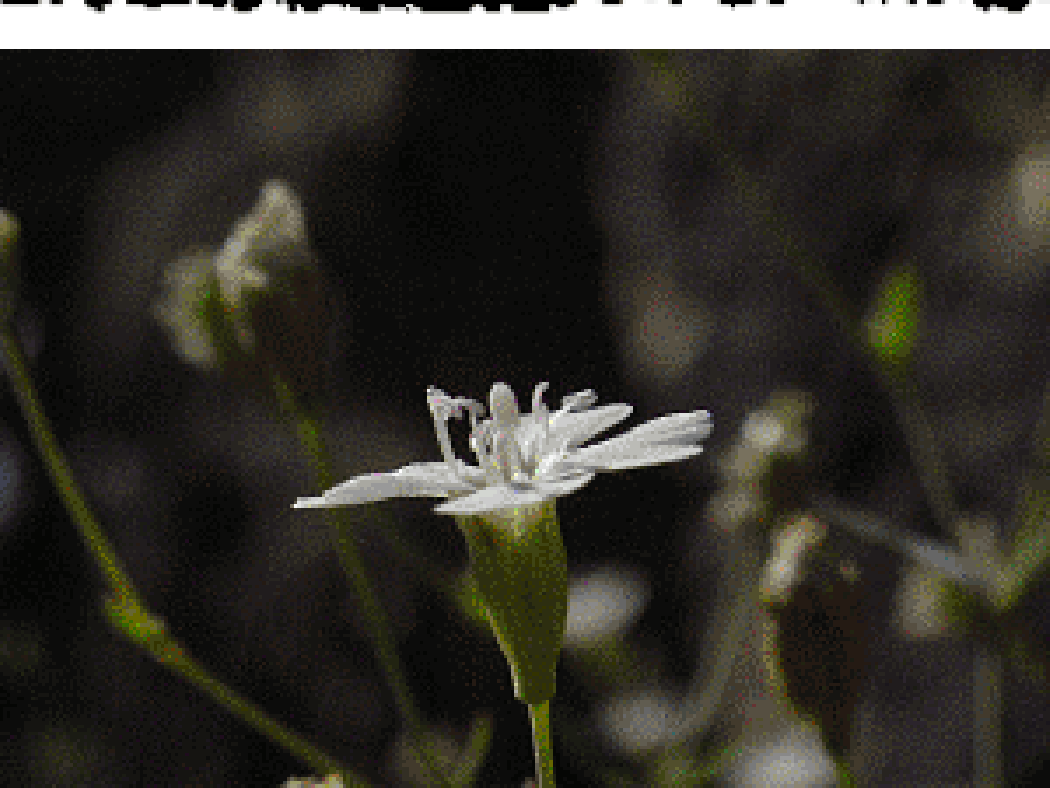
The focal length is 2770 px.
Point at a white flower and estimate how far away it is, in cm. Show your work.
Pixel: (523, 453)
Opposite edges: (295, 506), (708, 422)
Apparent span = √((708 − 295)² + (506 − 422)²) = 421 px
Real span ≈ 1.2 cm
Depth = focal length × real span / apparent span = 2770 × 1.2 / 421 = 7.9 cm
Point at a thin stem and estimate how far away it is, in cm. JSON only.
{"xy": [180, 653], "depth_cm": 8.7}
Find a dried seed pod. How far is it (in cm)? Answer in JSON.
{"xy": [817, 628], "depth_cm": 8.7}
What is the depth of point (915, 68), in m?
0.127
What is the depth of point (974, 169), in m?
0.126
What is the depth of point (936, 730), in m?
0.128
